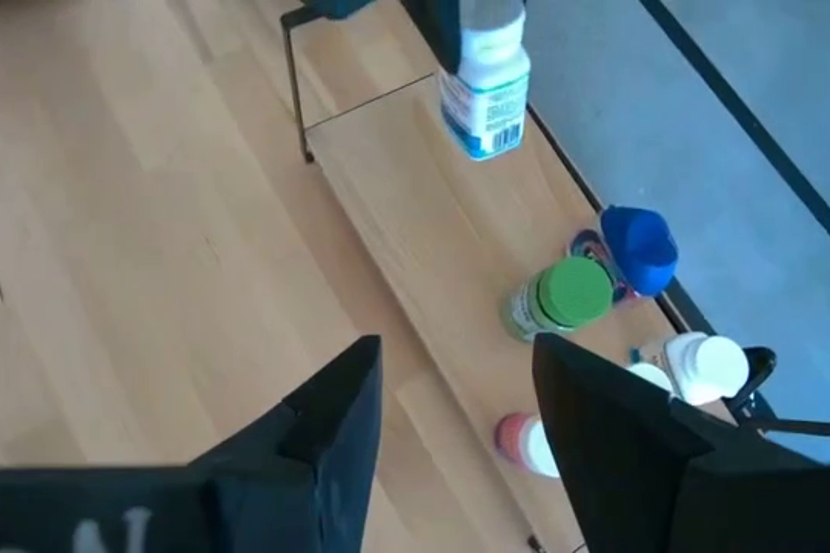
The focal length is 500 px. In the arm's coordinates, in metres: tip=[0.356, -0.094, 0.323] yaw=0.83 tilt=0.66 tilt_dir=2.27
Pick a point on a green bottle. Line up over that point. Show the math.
Green bottle: at (571, 295)
Going straight down, the gripper lands at: (380, 407)
Error right in the image ≈ 0.118 m
Error up in the image ≈ 0.068 m
Image right, in the arm's axes = (cos(yaw), sin(yaw)) = (cos(0.83), sin(0.83)) = (0.675, 0.738)
Image up, in the arm's axes = (-sin(yaw), cos(yaw)) = (-0.738, 0.675)
Move = error right × image right + error up × image up = 0.118 × (0.675, 0.738) + 0.068 × (-0.738, 0.675) = (0.029, 0.133) m
New position = tip + move = (0.356, -0.094) + (0.029, 0.133) = (0.385, 0.039) m
Distance to move = √(0.029² + 0.133²) = 0.136 m
Lined up already (within 0.02 m)? 0.136 ≥ 0.02, so no
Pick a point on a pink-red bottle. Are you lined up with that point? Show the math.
Pink-red bottle: at (523, 443)
Going straight down, the gripper lands at: (380, 407)
Error right in the image ≈ 0.093 m
Error up in the image ≈ -0.026 m
Image right, in the arm's axes = (cos(yaw), sin(yaw)) = (cos(0.83), sin(0.83)) = (0.675, 0.738)
Image up, in the arm's axes = (-sin(yaw), cos(yaw)) = (-0.738, 0.675)
Move = error right × image right + error up × image up = 0.093 × (0.675, 0.738) + (-0.026) × (-0.738, 0.675) = (0.082, 0.051) m
New position = tip + move = (0.356, -0.094) + (0.082, 0.051) = (0.438, -0.043) m
Distance to move = √(0.082² + 0.051²) = 0.097 m
Lined up (within 0.02 m)? 0.097 ≥ 0.02, so no
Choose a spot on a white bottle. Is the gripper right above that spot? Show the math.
White bottle: at (704, 366)
Going straight down, the gripper lands at: (380, 407)
Error right in the image ≈ 0.214 m
Error up in the image ≈ 0.024 m
Image right, in the arm's axes = (cos(yaw), sin(yaw)) = (cos(0.83), sin(0.83)) = (0.675, 0.738)
Image up, in the arm's axes = (-sin(yaw), cos(yaw)) = (-0.738, 0.675)
Move = error right × image right + error up × image up = 0.214 × (0.675, 0.738) + 0.024 × (-0.738, 0.675) = (0.127, 0.174) m
New position = tip + move = (0.356, -0.094) + (0.127, 0.174) = (0.483, 0.080) m
Distance to move = √(0.127² + 0.174²) = 0.215 m
Lined up (within 0.02 m)? 0.215 ≥ 0.02, so no
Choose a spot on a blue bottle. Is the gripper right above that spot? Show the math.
Blue bottle: at (637, 245)
Going straight down, the gripper lands at: (380, 407)
Error right in the image ≈ 0.173 m
Error up in the image ≈ 0.107 m
Image right, in the arm's axes = (cos(yaw), sin(yaw)) = (cos(0.83), sin(0.83)) = (0.675, 0.738)
Image up, in the arm's axes = (-sin(yaw), cos(yaw)) = (-0.738, 0.675)
Move = error right × image right + error up × image up = 0.173 × (0.675, 0.738) + 0.107 × (-0.738, 0.675) = (0.038, 0.200) m
New position = tip + move = (0.356, -0.094) + (0.038, 0.200) = (0.394, 0.106) m
Distance to move = √(0.038² + 0.200²) = 0.204 m
Lined up (within 0.02 m)? 0.204 ≥ 0.02, so no
